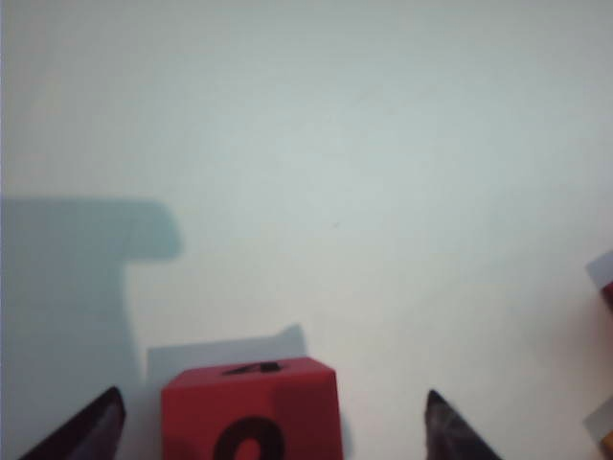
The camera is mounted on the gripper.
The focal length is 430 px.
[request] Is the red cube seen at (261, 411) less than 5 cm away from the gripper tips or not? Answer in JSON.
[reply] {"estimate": true}
